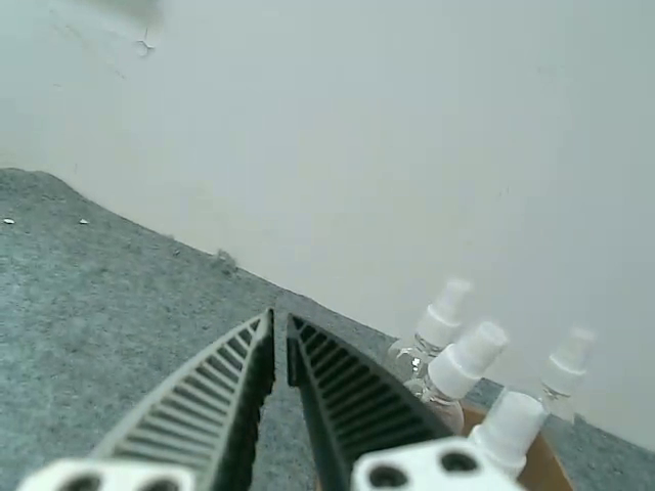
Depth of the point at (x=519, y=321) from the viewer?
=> It's roughly 47.8 centimeters from the lens.
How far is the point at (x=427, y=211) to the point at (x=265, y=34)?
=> Straight line: 22.7 centimeters.
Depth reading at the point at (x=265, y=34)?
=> Somewhere near 43.1 centimeters.
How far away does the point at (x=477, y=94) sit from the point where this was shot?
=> 40.9 centimeters or so.
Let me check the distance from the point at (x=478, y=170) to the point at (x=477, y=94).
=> That's roughly 6.8 centimeters.
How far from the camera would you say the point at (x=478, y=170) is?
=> It's roughly 43.3 centimeters from the lens.
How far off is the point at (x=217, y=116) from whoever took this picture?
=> 47.0 centimeters.
